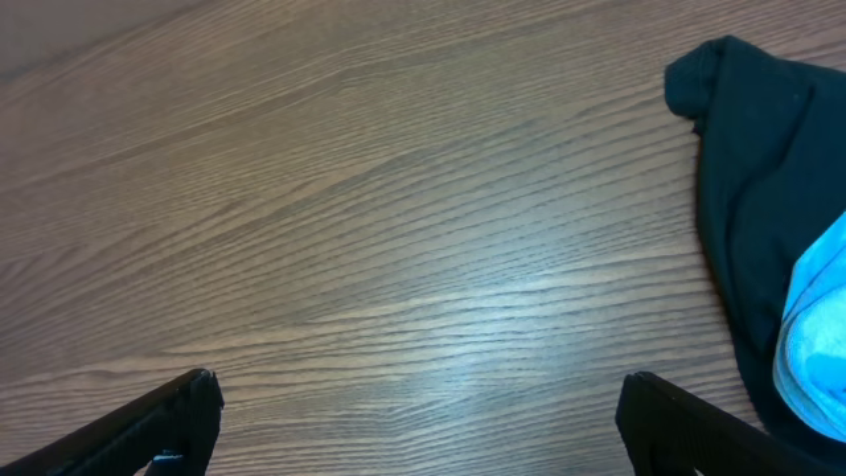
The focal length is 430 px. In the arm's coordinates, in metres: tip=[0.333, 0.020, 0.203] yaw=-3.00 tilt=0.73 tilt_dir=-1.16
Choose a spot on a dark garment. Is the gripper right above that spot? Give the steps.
Dark garment: at (759, 198)
Going straight down, the gripper lands at: (491, 369)
Gap right in the image ≈ 0.162 m
Gap up in the image ≈ 0.098 m
Image right, in the arm's axes = (cos(yaw), sin(yaw)) = (cos(-3.00), sin(-3.00)) = (-0.990, -0.141)
Image up, in the arm's axes = (-sin(yaw), cos(yaw)) = (0.141, -0.990)
Move = gap right * image right + gap up * image up = 0.162 * (-0.990, -0.141) + 0.098 * (0.141, -0.990) = (-0.147, -0.120) m
New position = tip + move = (0.333, 0.020) + (-0.147, -0.120) = (0.186, -0.100) m
Length of the move = sqrt((-0.147)^2 + (-0.120)^2) = 0.190 m
Lined up (within 0.02 m)? 0.190 >= 0.02, so no
